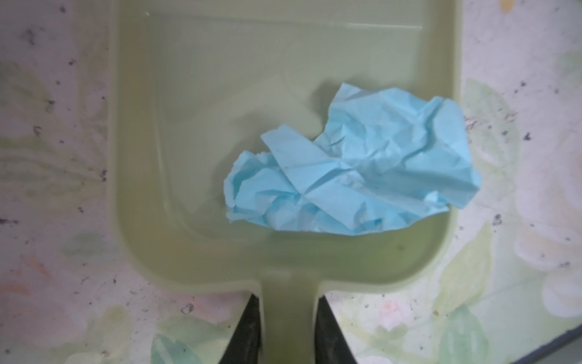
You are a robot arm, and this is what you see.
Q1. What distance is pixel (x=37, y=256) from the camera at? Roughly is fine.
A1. That's 4 in.

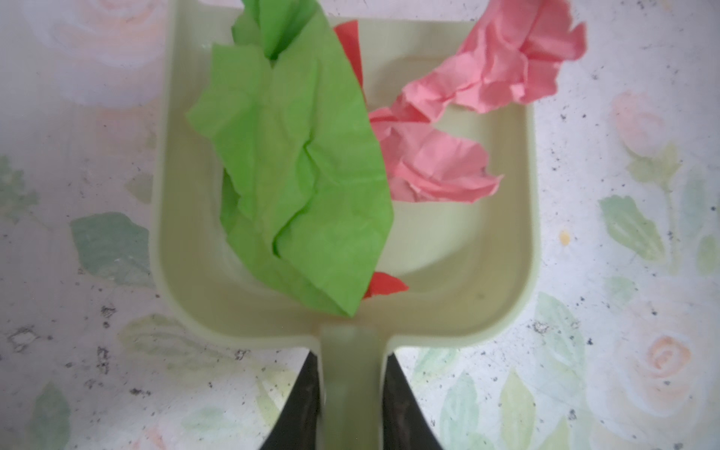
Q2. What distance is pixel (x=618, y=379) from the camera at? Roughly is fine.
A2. That's 6 in.

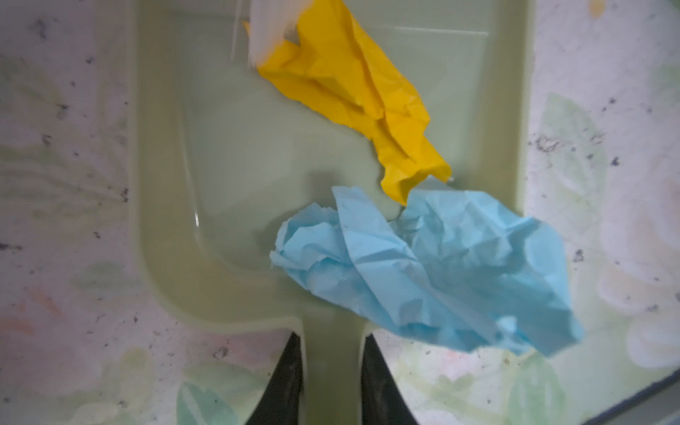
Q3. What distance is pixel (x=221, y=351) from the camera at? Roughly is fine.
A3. That's 4 in.

